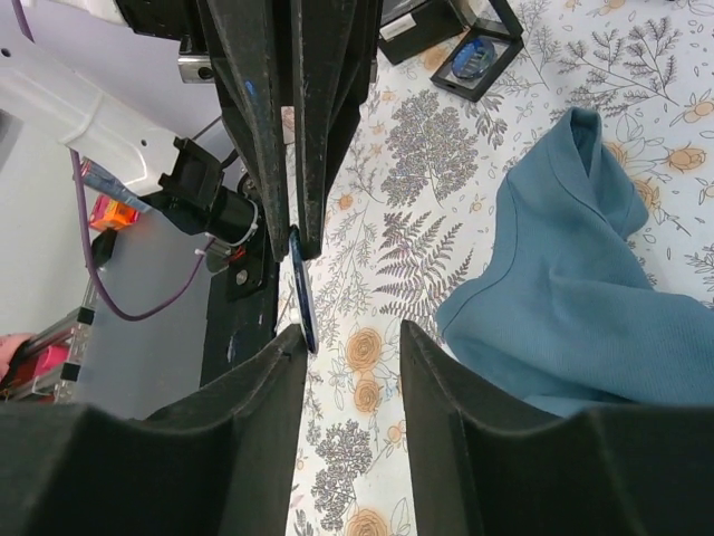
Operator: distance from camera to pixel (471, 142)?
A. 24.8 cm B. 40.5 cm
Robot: B. 40.5 cm
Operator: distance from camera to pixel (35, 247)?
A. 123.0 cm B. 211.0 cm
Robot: B. 211.0 cm
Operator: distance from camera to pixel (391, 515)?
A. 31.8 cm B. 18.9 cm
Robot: A. 31.8 cm
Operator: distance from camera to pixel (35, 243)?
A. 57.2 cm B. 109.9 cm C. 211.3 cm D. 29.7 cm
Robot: C. 211.3 cm
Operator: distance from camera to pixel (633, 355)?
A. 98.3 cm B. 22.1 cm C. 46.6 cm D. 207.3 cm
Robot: B. 22.1 cm
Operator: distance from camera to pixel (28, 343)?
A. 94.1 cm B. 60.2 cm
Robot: A. 94.1 cm
